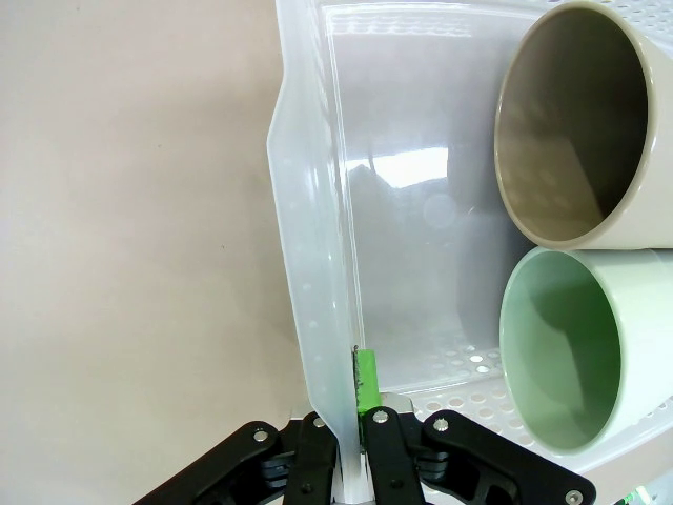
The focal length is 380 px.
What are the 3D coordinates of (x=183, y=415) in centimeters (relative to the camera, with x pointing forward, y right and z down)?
(19.5, -8.8, 9.0)

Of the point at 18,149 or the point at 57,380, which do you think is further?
the point at 57,380

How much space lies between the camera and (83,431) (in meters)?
0.201

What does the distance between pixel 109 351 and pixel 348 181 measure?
15.7cm

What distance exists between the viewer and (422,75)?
5.80 inches

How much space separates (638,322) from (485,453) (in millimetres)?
72

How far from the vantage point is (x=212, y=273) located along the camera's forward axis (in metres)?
0.168

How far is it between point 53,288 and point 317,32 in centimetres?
18.6

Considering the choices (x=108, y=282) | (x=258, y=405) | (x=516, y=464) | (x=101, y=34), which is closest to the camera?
(x=516, y=464)

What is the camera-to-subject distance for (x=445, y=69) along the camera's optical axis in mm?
144

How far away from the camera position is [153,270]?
0.548 feet

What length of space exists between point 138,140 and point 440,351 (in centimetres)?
17.7

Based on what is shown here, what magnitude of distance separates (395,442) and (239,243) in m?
0.109

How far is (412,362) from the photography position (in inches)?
7.42

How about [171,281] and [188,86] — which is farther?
[171,281]

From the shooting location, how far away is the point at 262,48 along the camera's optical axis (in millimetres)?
138

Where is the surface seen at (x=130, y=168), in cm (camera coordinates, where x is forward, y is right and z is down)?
(15.1, -9.2, -4.0)

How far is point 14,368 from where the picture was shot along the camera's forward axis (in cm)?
18.5

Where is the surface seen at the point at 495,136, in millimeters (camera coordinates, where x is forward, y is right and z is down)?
(149, 69, -53)

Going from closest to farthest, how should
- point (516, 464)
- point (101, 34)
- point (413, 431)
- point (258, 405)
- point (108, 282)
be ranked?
point (516, 464) < point (413, 431) < point (101, 34) < point (108, 282) < point (258, 405)

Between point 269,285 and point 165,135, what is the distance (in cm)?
8.2

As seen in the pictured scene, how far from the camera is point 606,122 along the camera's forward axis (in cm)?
13.2

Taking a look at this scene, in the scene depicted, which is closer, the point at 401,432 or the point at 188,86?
the point at 401,432
